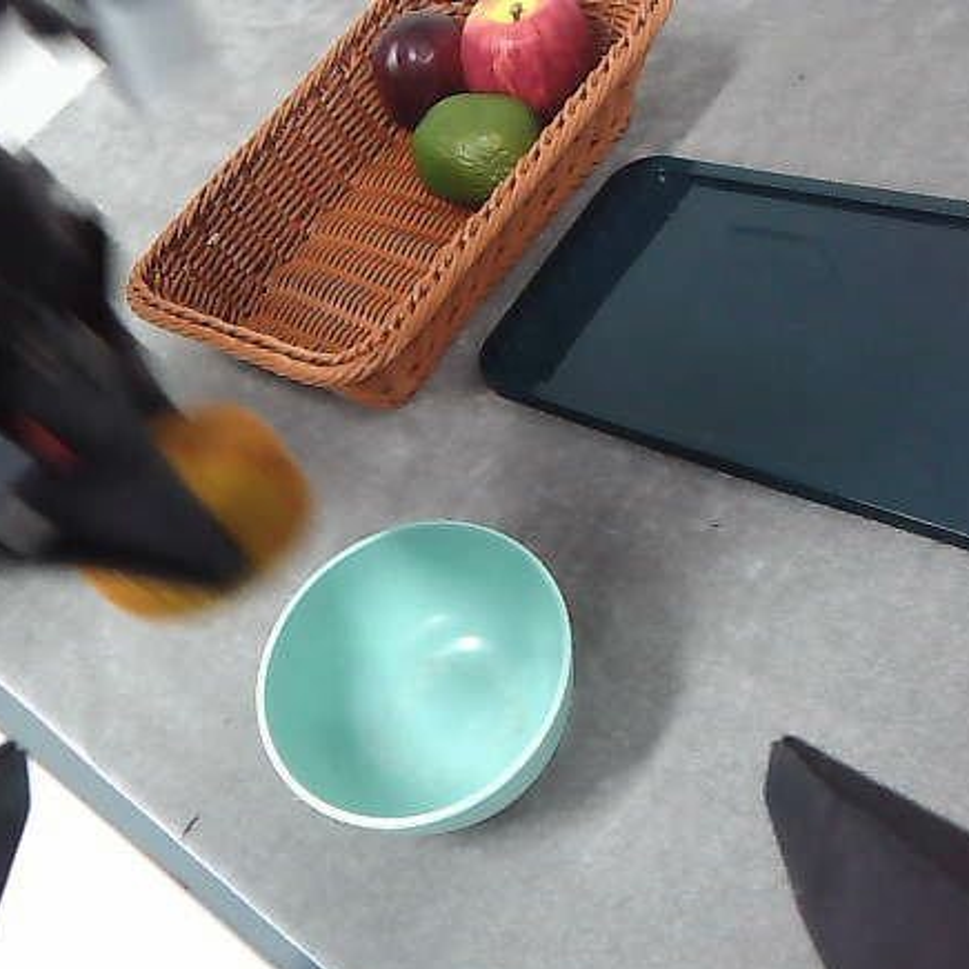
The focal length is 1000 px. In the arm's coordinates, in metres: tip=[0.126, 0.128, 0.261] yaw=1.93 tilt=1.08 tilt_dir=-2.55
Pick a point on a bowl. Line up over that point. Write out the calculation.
Bowl: at (416, 665)
Going straight down, the gripper lands: below the picture
Error right in the picture ≈ -0.088 m
Error up in the picture ≈ 0.160 m
Picture right, in the arm's axes = (cos(yaw), sin(yaw)) = (cos(1.93), sin(1.93)) = (-0.352, 0.936)
Picture up, in the arm's axes = (-sin(yaw), cos(yaw)) = (-0.936, -0.352)
Move = error right × picture right + error up × picture up = -0.088 × (-0.352, 0.936) + 0.160 × (-0.936, -0.352) = (-0.119, -0.139) m
New position = tip + move = (0.126, 0.128) + (-0.119, -0.139) = (0.007, -0.011) m
Length of the move = √((-0.119)² + (-0.139)²) = 0.183 m
Already lined up (within 0.02 m)? 0.183 ≥ 0.02, so no
